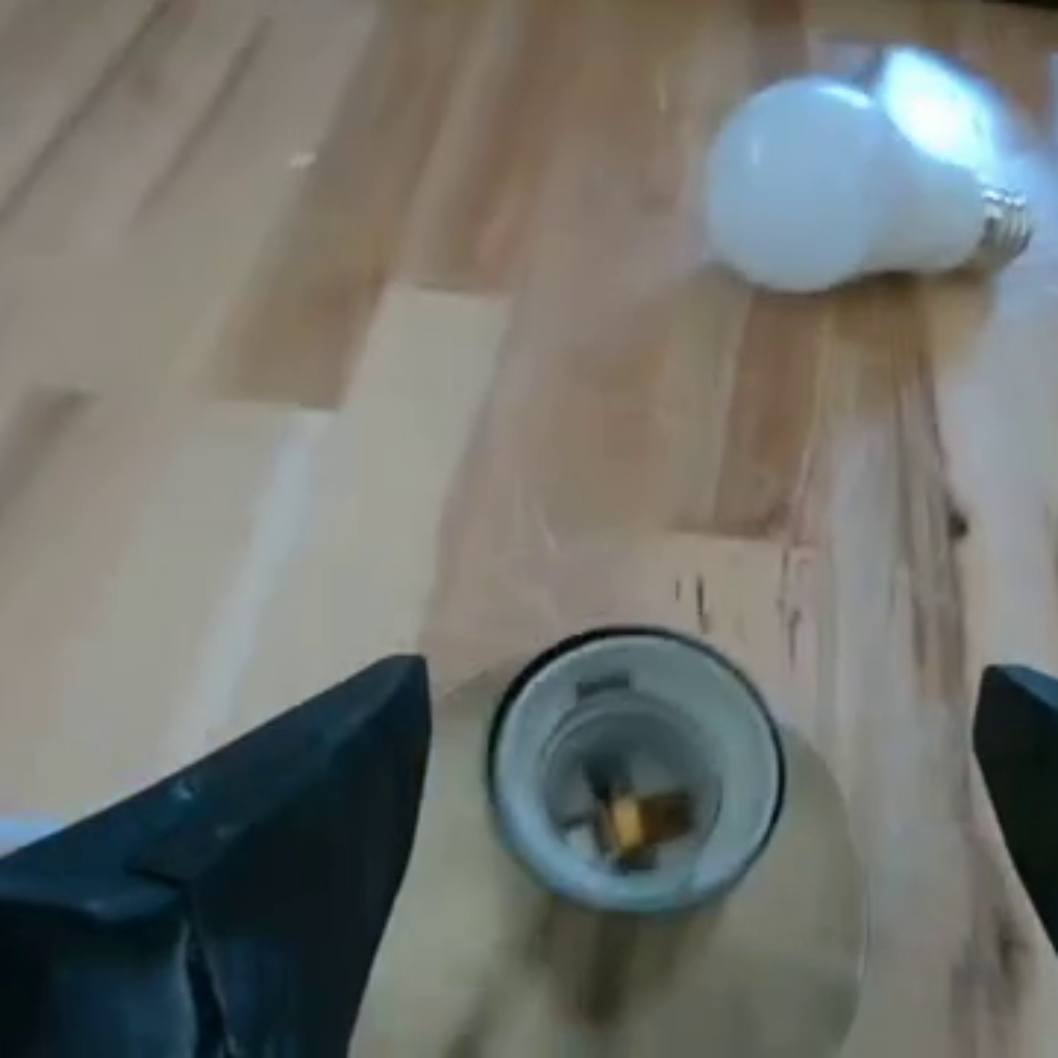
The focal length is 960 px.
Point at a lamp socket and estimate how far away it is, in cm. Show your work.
Position in the image: (633, 771)
Edges: (486, 771), (783, 771)
Apparent size = 783 − 486 = 297 px
Actual size ≈ 4.0 cm
Distance = focal length × actual size ÷ apparent size = 960 × 4.0 ÷ 297 = 12.9 cm
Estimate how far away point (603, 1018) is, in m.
0.180
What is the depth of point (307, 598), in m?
0.229
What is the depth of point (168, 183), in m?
0.320
